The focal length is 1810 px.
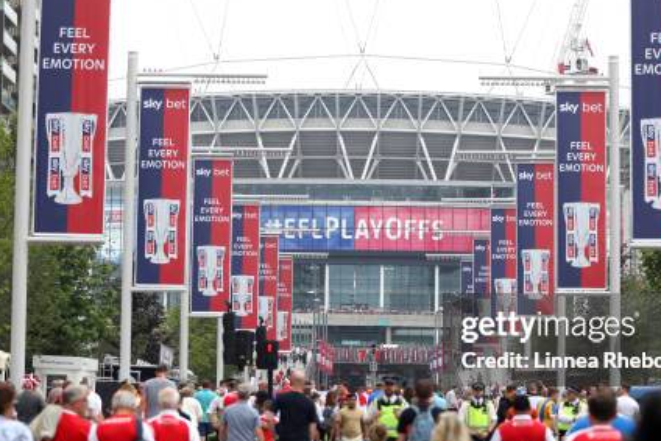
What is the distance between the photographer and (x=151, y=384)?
26180mm

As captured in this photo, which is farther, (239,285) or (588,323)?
(239,285)

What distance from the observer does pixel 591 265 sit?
40.1m

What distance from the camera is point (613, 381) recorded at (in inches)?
1439

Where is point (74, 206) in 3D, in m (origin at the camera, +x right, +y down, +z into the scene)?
(-3.93, -0.21, 27.77)

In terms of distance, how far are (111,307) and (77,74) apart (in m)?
52.7

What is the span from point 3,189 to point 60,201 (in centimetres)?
2256

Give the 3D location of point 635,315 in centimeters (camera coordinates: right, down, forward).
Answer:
(653, 204, 3864)

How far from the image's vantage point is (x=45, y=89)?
27.6 m

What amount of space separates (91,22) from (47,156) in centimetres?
215

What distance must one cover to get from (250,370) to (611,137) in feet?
75.5

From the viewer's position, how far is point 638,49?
2898cm

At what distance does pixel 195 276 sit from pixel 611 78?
40.1 feet

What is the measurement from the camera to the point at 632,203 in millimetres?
29933

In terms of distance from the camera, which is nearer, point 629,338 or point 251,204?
point 629,338

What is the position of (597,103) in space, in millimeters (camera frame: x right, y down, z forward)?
(5766, -2522, 38939)

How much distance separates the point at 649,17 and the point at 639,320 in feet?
36.2

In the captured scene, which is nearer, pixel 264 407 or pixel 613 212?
pixel 264 407

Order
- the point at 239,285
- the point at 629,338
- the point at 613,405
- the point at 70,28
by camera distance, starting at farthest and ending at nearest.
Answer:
the point at 239,285
the point at 629,338
the point at 70,28
the point at 613,405

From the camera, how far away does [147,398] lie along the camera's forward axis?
84.4 feet

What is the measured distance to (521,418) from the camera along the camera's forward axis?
15.1 meters

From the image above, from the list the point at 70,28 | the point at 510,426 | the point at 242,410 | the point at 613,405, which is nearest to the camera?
the point at 613,405

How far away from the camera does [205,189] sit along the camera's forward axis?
4816cm
